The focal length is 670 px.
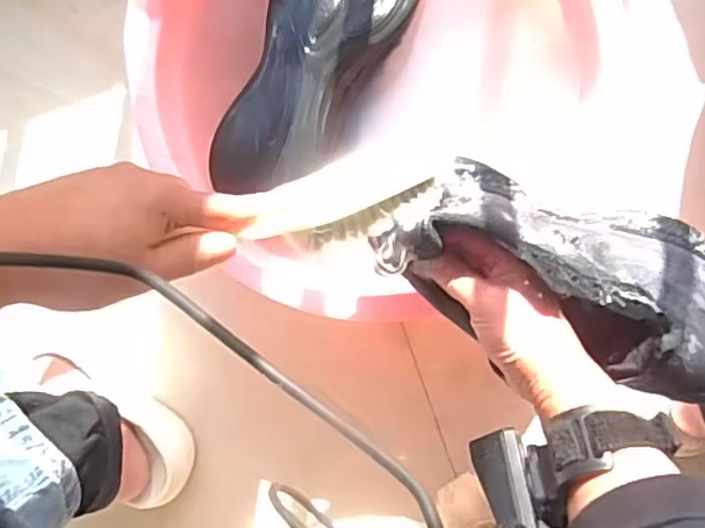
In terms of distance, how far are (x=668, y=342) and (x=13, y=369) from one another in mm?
527

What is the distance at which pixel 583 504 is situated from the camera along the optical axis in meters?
0.330

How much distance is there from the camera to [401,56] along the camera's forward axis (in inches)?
20.82

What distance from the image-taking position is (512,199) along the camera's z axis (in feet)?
1.375

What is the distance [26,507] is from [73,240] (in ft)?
0.851

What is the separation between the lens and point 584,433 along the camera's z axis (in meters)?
0.339

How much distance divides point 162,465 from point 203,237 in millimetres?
356

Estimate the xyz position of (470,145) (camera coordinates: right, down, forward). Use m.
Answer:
(0.096, -0.096, 0.535)

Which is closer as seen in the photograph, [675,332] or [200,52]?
[675,332]

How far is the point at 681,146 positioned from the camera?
0.603 metres

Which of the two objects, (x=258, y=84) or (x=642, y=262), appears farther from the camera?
(x=258, y=84)

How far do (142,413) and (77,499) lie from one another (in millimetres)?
106

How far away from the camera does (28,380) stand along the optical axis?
593 millimetres

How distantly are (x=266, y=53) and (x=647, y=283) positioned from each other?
324mm

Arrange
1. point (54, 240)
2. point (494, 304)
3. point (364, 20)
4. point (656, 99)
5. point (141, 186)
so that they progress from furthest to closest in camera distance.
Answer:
point (656, 99) → point (364, 20) → point (494, 304) → point (141, 186) → point (54, 240)

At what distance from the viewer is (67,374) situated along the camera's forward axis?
1.999 feet

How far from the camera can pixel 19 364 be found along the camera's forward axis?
0.599 metres

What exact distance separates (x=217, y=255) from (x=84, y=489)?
30.2 cm

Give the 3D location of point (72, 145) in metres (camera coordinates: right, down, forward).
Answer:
(-0.273, -0.117, 0.653)

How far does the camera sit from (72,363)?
2.002ft

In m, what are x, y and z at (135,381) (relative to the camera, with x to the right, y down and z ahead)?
(-0.198, 0.106, 0.627)

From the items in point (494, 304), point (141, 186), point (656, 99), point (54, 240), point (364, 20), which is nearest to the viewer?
point (54, 240)

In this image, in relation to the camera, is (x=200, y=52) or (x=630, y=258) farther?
(x=200, y=52)
